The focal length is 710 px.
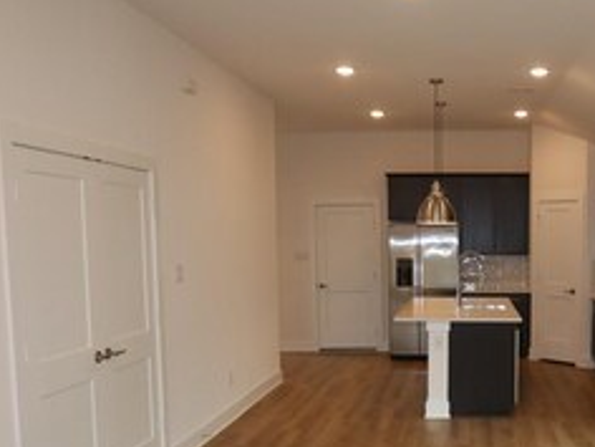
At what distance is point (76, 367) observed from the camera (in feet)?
13.0

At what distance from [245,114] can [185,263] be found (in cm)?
189

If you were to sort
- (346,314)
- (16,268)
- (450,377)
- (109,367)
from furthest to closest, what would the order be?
(346,314)
(450,377)
(109,367)
(16,268)

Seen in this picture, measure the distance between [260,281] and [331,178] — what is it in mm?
3059

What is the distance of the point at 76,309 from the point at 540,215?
6.25 meters

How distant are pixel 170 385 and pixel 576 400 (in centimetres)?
378

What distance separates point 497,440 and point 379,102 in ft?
12.2

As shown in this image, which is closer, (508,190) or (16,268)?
(16,268)

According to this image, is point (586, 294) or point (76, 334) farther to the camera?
point (586, 294)

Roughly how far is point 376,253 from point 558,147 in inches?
108

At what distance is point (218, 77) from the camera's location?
610 centimetres

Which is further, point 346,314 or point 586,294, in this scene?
point 346,314

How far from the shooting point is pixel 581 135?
25.7 ft

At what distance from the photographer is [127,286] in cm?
456

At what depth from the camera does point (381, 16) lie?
4.48 m

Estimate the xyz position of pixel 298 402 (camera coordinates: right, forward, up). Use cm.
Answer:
(4, 681, -171)

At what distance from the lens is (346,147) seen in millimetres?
9691

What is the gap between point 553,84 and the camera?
6167 mm

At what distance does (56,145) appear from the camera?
3893 millimetres

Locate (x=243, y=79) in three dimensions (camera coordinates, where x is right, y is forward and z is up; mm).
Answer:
(-381, 6618, 1199)

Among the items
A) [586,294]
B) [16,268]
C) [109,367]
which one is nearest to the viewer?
[16,268]

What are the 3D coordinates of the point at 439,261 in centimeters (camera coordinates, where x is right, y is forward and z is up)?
(181, 881, -47)

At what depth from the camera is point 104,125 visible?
4.40 metres
